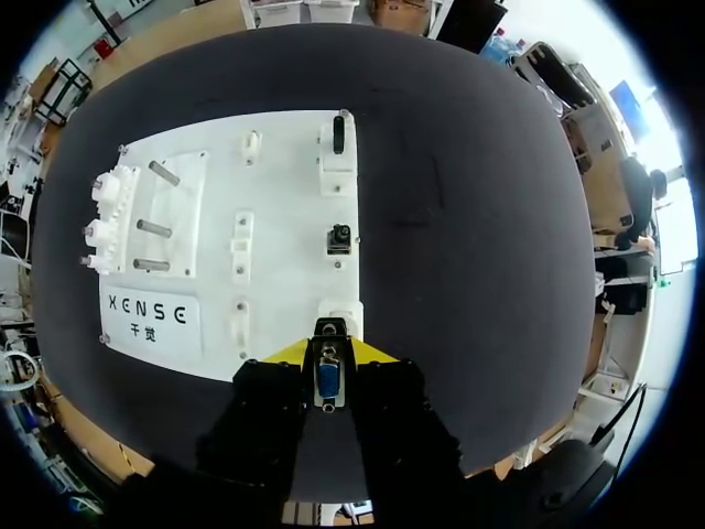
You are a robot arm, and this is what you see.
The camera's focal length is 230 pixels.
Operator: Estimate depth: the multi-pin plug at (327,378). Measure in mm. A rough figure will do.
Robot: 93
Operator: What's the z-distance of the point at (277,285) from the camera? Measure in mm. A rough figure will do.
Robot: 179
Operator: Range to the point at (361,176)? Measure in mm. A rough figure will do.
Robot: 200
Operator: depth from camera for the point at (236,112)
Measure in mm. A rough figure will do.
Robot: 198
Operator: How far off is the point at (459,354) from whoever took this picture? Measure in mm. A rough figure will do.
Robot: 193
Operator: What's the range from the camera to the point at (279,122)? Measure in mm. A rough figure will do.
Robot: 192
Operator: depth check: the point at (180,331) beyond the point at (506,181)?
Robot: No
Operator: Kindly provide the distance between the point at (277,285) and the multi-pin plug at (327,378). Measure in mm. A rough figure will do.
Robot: 101
